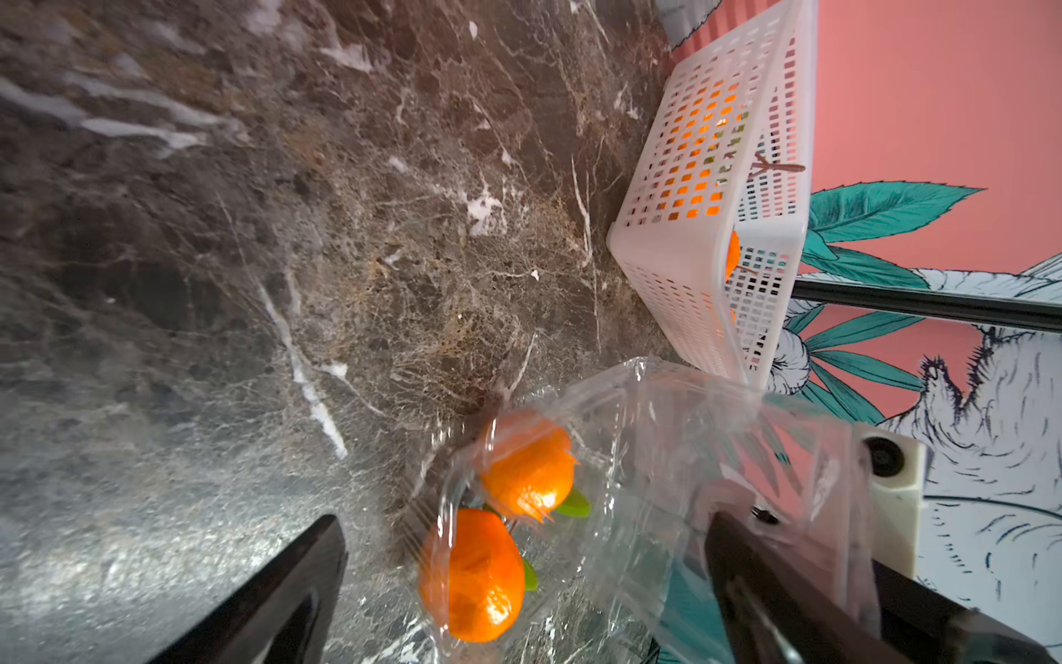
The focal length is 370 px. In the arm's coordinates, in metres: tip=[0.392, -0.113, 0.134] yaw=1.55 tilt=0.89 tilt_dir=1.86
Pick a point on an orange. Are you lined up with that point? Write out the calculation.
Orange: pixel (484, 575)
Where the gripper would land if lowered straight down: (325, 401)
Offset right in the picture ≈ 0.045 m
Offset up in the picture ≈ -0.089 m
Picture right, in the arm's axes = (cos(yaw), sin(yaw)) = (cos(1.55), sin(1.55)) = (0.021, 1.000)
Picture up, in the arm's axes = (-sin(yaw), cos(yaw)) = (-1.000, 0.021)
Move = offset right × picture right + offset up × picture up = 0.045 × (0.021, 1.000) + (-0.089) × (-1.000, 0.021) = (0.090, 0.043) m
Goal = tip + move = (0.392, -0.113) + (0.090, 0.043) = (0.482, -0.070) m
Distance to move = √(0.090² + 0.043²) = 0.100 m
Lined up (within 0.02 m)? 0.100 ≥ 0.02, so no
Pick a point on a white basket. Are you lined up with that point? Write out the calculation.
White basket: pixel (739, 91)
Where the gripper would land if lowered straight down: (325, 401)
Offset right in the picture ≈ 0.269 m
Offset up in the picture ≈ 0.163 m
Picture right, in the arm's axes = (cos(yaw), sin(yaw)) = (cos(1.55), sin(1.55)) = (0.021, 1.000)
Picture up, in the arm's axes = (-sin(yaw), cos(yaw)) = (-1.000, 0.021)
Move = offset right × picture right + offset up × picture up = 0.269 × (0.021, 1.000) + 0.163 × (-1.000, 0.021) = (-0.157, 0.272) m
Goal = tip + move = (0.392, -0.113) + (-0.157, 0.272) = (0.235, 0.159) m
Distance to move = √((-0.157)² + 0.272²) = 0.314 m
Lined up (within 0.02 m)? 0.314 ≥ 0.02, so no
